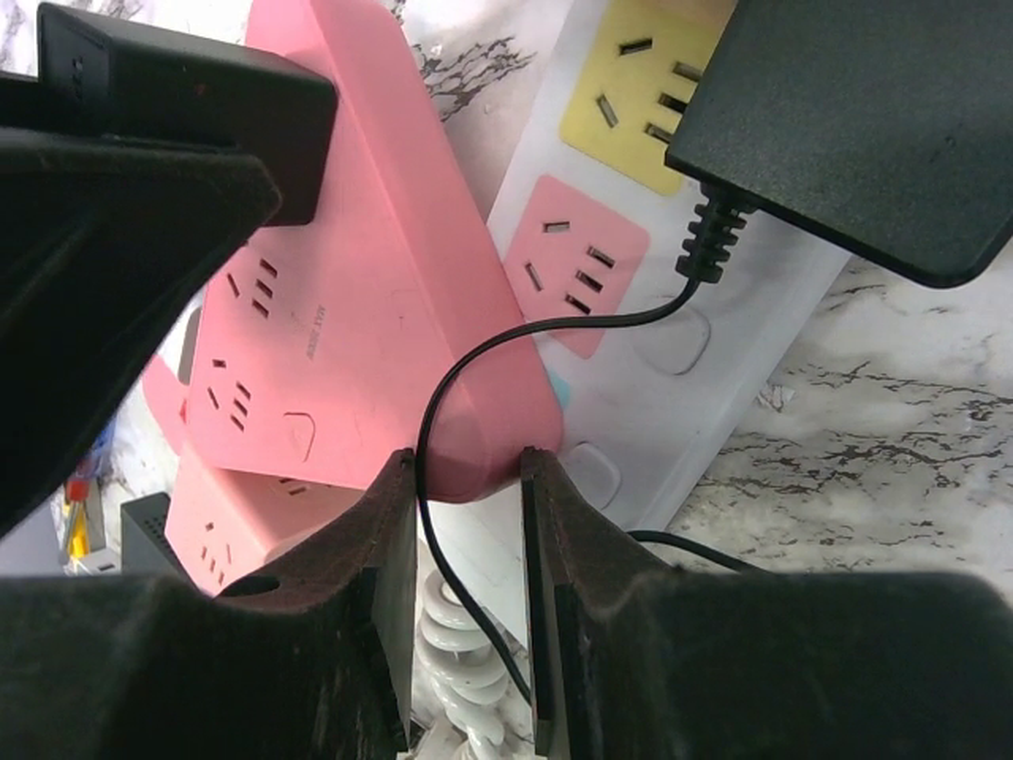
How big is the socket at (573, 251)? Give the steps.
Real size ~ 3.0 cm
Endpoints: (541, 318), (598, 203)
Size in the image = sqrt((598 - 541)**2 + (318 - 203)**2) = 128 px
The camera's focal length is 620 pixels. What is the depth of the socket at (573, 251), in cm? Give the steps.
Depth = focal length * real size / size in the image = 620 * 3.0 / 128 = 14.5 cm
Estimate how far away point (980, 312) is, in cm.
12.4
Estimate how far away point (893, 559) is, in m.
0.142
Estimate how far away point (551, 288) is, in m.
0.151
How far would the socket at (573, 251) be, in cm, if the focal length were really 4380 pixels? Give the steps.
Depth = focal length * real size / size in the image = 4380 * 3.0 / 128 = 102.7 cm
